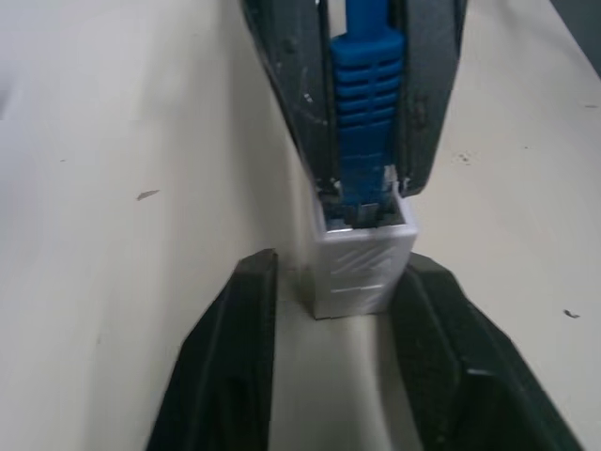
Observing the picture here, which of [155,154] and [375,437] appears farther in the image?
[155,154]

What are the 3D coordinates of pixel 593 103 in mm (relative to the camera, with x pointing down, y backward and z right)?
(-46, -135, 109)

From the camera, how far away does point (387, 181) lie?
0.068 meters

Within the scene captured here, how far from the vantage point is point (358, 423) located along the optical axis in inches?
3.24

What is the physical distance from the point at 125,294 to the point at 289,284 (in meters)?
0.046

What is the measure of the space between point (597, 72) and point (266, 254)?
149 millimetres

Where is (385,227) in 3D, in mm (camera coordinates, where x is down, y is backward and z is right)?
(0, -76, 17)

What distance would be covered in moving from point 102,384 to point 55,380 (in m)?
0.012

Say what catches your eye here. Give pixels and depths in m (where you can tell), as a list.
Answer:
- white coupler (363, 264): 0.085 m
- blue cable (366, 113)

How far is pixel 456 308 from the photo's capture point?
72mm

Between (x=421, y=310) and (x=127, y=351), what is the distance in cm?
7.3

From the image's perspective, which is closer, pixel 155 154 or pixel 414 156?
pixel 414 156

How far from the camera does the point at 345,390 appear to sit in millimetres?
86

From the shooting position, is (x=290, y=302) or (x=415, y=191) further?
(x=290, y=302)

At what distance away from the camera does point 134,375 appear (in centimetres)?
9.1

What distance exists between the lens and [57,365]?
0.093 metres

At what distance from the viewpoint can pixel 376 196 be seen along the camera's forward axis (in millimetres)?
69

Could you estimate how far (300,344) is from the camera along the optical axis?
0.091m
